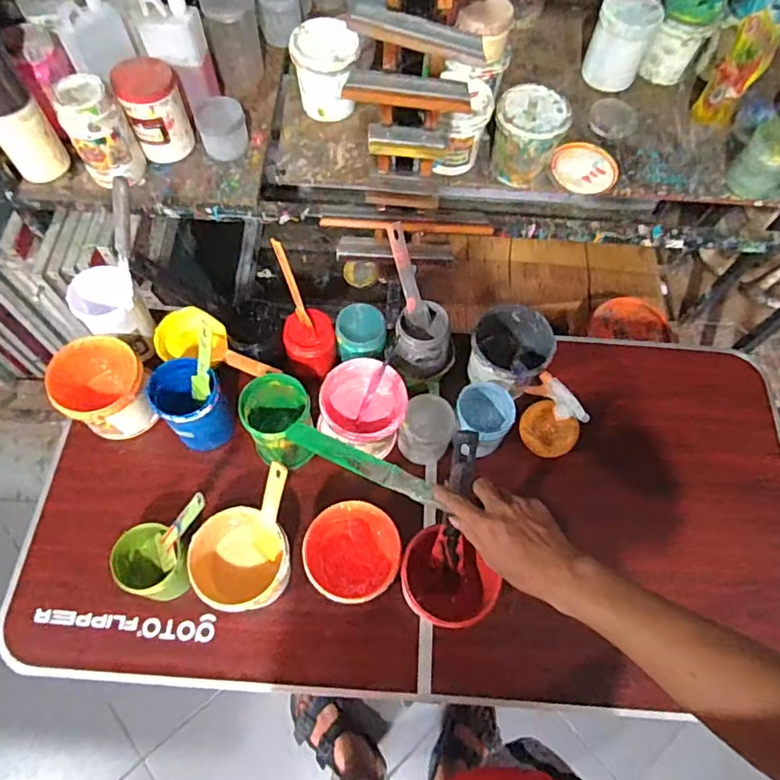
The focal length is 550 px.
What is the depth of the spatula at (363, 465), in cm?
69.6
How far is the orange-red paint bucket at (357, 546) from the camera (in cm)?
77.6
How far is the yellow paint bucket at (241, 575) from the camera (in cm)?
76.0
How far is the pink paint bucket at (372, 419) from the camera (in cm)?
86.0
